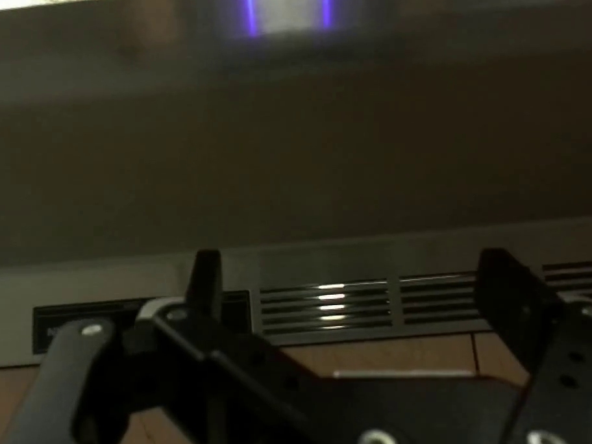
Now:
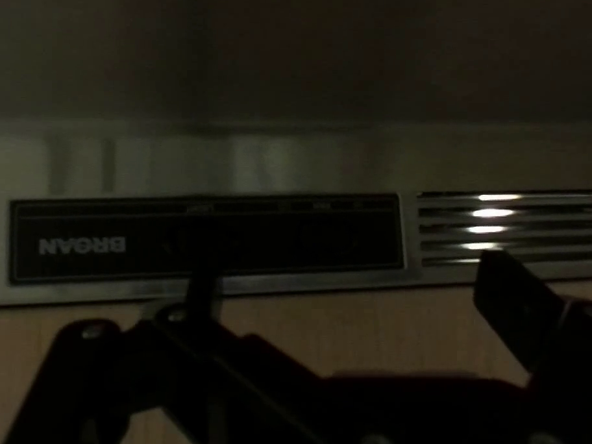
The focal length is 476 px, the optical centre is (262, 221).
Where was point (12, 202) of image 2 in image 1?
[34, 308]
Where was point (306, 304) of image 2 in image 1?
hidden
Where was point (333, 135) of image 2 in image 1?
hidden
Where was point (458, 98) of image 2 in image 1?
[275, 232]
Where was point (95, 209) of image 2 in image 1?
[75, 310]
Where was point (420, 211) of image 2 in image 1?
[262, 300]
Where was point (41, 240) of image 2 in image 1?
[48, 328]
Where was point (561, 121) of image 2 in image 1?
[358, 235]
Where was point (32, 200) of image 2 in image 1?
[44, 307]
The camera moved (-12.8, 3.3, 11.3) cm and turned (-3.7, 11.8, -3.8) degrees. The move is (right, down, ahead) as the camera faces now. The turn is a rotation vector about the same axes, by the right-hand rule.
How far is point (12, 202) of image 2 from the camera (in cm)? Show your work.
In image 1: (34, 308)
Lens distortion: small
With the camera's turn undone = (34, 308) rotated by (3.7, -11.8, 3.8) degrees = (-104, 265)
Disparity in x = -104 − 12 = -116 px
Pixels from centre = -104 − 262 = -366 px
Depth = (focal length × move right − pixels from centre × move ahead) ÷ disparity = (476 × (-12.8) − (-366) × 11.3) ÷ (-116) = (-6092.8 − (-4135.8)) ÷ (-116) = -1957 ÷ (-116) = 16.9 cm
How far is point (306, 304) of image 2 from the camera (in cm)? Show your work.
In image 1: hidden, so can't triangulate
Estimated depth ≈ 18.0 cm
